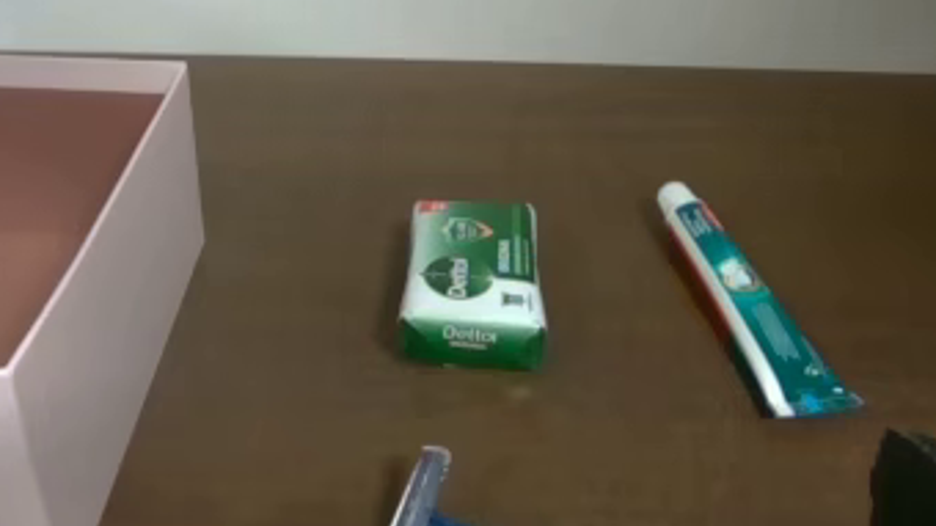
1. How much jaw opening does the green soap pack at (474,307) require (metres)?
My estimate is 0.053 m.
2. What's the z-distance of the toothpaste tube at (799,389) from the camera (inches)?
It's roughly 13.2 in from the lens.
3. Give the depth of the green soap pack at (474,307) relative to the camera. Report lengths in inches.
Its depth is about 13.7 in.
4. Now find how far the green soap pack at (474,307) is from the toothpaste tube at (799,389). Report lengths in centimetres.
They're about 12.6 cm apart.
